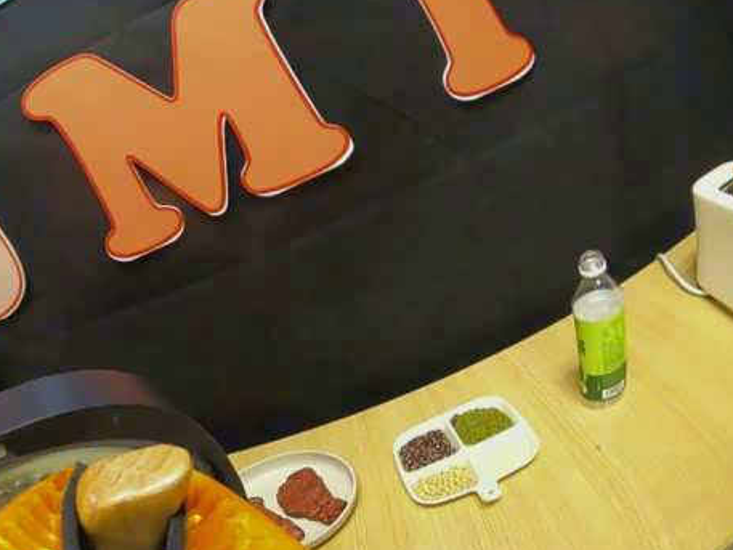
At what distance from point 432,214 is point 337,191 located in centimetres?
14.1

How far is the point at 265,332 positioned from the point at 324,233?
18.3 centimetres

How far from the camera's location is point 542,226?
763mm

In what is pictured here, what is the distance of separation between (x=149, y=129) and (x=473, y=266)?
1.661 ft

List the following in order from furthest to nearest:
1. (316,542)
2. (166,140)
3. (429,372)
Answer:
(429,372) > (166,140) > (316,542)

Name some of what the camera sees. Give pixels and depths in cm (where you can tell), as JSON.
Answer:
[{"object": "green bottle", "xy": [597, 334]}, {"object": "lid", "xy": [31, 444], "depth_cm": 18.6}]

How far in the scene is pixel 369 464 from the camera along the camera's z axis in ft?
2.173

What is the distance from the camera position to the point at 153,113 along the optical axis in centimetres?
57.8

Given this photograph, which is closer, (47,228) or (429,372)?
(47,228)

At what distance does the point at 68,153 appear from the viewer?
0.572 m

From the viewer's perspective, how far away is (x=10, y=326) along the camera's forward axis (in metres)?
0.650

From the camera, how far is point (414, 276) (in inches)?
29.24

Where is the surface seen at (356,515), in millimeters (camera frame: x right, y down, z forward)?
(22, 324, 572)

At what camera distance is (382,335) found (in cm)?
76.8

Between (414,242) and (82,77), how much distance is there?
1.692 ft

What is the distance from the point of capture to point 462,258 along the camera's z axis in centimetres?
75.0

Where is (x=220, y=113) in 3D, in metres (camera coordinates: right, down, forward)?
(-0.173, -0.232, 0.599)

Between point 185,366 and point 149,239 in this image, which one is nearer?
point 149,239
